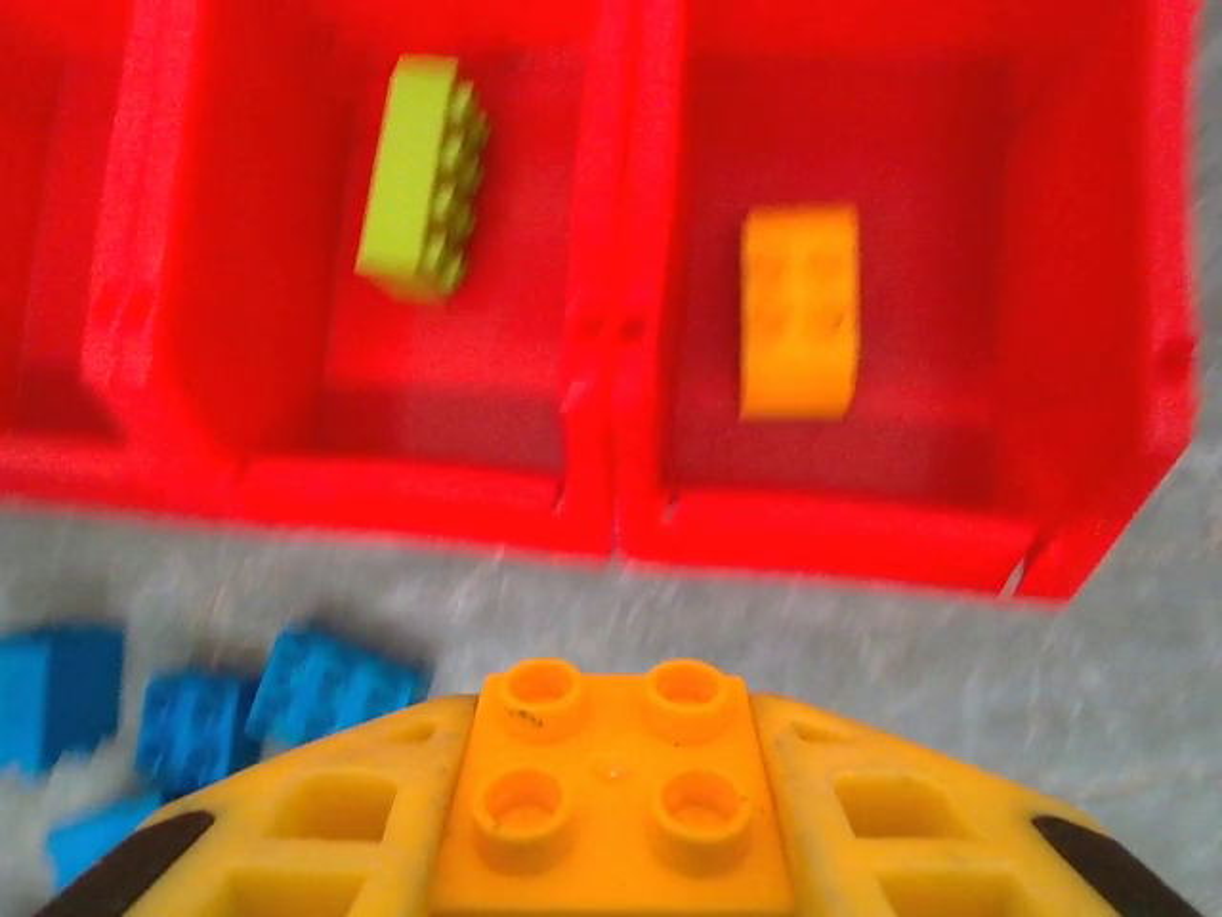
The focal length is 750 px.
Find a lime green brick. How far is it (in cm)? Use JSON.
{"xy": [417, 228], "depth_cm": 22.2}
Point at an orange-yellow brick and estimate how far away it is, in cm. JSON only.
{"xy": [613, 793], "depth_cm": 6.5}
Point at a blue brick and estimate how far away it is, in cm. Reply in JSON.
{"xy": [62, 673], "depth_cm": 23.7}
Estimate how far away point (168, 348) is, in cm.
18.6
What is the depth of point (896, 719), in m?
0.228
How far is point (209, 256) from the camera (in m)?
0.198
